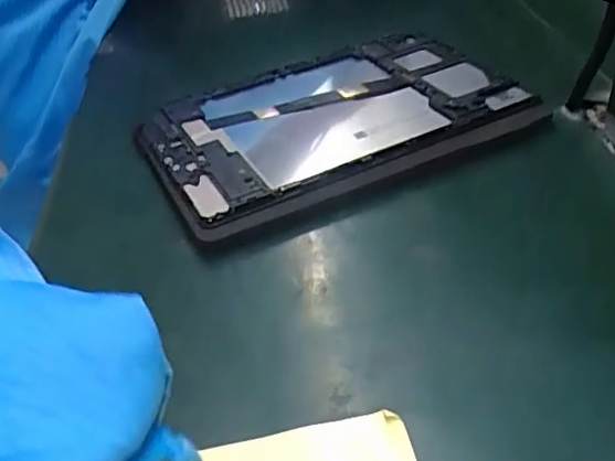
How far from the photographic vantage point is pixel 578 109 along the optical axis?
429mm

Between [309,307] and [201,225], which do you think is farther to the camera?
[201,225]

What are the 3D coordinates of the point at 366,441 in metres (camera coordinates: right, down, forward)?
(0.024, 0.086, 0.261)

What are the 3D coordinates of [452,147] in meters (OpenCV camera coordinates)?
(0.090, -0.052, 0.399)

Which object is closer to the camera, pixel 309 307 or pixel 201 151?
pixel 309 307

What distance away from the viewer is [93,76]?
2.062 feet

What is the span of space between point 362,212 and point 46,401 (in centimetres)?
22.5

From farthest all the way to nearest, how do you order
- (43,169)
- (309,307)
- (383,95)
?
(43,169) → (383,95) → (309,307)

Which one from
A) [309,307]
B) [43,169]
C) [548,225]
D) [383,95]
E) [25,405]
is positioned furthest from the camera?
[43,169]

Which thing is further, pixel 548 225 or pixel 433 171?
pixel 433 171

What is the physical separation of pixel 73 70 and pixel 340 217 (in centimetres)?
44.8

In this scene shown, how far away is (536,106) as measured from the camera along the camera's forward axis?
1.391 ft

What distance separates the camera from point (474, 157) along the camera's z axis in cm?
39.7

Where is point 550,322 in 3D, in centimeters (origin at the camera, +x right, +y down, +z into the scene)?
(11.1, 4.2, 29.5)

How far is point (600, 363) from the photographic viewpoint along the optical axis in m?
0.28

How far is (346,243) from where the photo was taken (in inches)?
13.60

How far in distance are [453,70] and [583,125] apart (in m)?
0.10

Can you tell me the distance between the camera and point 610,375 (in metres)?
0.27

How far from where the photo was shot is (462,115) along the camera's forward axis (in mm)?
414

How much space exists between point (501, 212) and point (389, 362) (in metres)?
0.13

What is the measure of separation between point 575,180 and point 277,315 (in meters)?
0.19

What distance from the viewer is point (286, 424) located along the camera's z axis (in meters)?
0.26

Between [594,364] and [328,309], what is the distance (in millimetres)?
120
